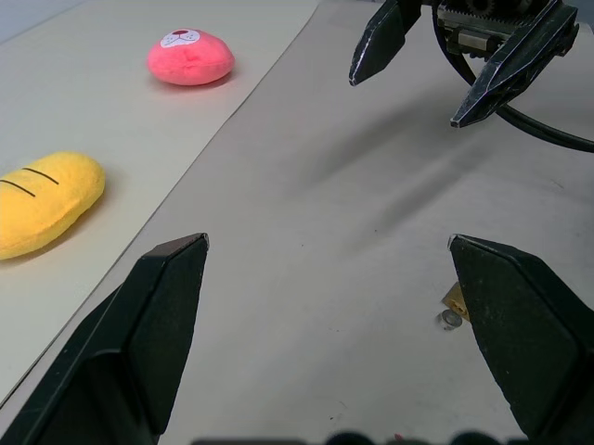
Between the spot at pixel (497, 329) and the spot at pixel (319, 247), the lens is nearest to the spot at pixel (497, 329).
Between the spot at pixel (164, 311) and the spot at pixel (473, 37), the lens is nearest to the spot at pixel (164, 311).
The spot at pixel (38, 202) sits 9.2 in from the camera.
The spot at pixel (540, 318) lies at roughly 2.7 in from the camera.
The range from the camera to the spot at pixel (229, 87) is 15.1 in.
